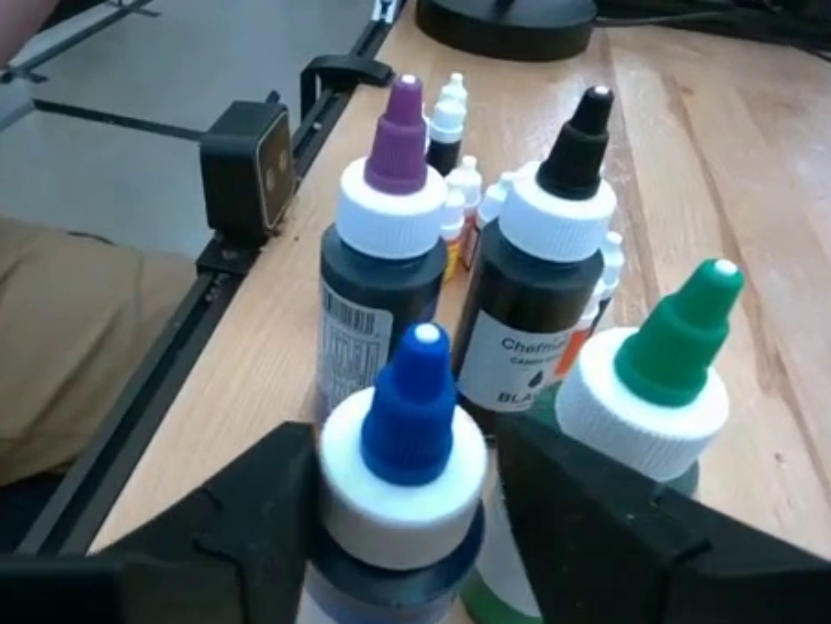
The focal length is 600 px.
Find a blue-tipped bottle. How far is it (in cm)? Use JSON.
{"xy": [402, 413], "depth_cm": 8.4}
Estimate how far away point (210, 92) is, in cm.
227.9
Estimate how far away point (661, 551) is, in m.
0.060
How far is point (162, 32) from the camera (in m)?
2.677
